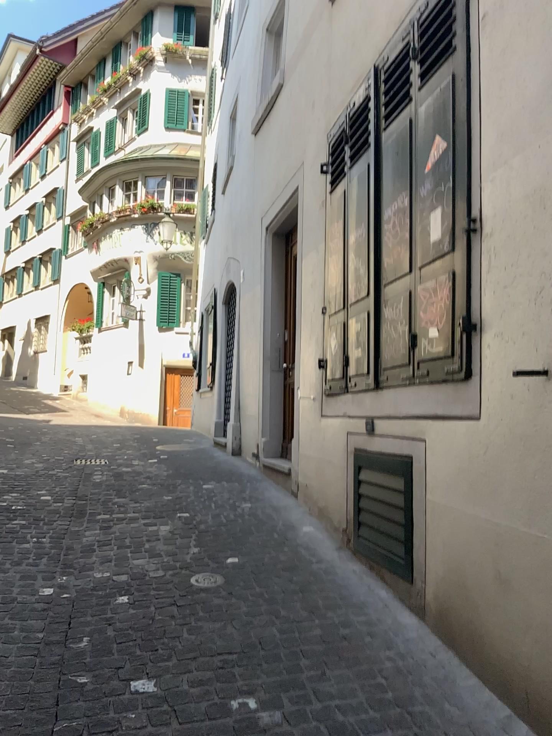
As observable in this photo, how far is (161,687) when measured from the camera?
238 cm

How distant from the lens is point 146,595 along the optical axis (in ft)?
10.7

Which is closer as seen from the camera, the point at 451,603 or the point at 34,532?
the point at 451,603

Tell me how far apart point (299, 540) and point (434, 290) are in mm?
2089

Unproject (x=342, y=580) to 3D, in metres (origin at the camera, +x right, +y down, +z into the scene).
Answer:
(0.37, 1.21, 3.47)

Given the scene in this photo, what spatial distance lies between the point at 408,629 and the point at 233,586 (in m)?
1.00

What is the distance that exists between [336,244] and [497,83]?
7.10 feet

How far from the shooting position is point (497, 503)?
237 cm

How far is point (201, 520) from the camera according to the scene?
4648mm

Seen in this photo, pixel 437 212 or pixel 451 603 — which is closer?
pixel 451 603

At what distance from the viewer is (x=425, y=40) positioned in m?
3.21

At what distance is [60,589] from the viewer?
10.9 feet

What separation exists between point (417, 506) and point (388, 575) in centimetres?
55

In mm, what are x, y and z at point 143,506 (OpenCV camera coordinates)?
(-1082, 1136, 4992)

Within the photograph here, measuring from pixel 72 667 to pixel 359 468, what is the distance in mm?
2026

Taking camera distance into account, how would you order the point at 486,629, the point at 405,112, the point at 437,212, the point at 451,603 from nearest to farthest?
the point at 486,629 < the point at 451,603 < the point at 437,212 < the point at 405,112

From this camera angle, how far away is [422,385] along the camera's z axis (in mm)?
3100

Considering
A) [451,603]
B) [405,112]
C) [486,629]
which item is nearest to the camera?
[486,629]

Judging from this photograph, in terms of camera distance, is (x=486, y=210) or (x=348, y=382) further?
(x=348, y=382)

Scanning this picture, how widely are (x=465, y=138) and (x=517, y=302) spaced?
0.89 m

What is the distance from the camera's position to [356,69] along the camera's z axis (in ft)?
13.7

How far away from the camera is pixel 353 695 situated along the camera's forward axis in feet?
7.62

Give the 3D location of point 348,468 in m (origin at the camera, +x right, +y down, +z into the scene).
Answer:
(0.47, 0.68, 4.06)
